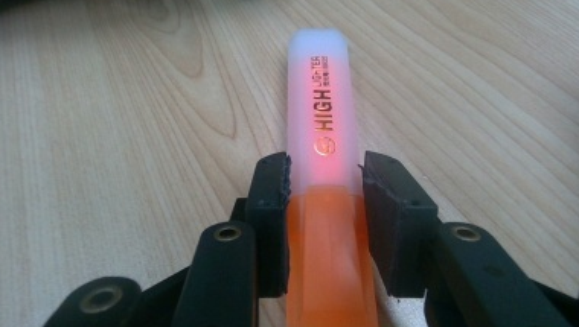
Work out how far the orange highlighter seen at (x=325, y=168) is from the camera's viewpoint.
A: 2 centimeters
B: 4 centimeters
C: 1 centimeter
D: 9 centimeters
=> D
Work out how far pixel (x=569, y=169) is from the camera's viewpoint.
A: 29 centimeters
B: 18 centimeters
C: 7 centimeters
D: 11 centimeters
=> D
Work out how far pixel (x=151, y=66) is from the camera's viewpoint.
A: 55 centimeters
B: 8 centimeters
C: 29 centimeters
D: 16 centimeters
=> D
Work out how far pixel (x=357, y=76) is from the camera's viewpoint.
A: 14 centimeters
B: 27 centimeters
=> A
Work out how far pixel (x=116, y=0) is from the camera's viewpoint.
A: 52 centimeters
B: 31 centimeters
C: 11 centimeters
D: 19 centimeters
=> D
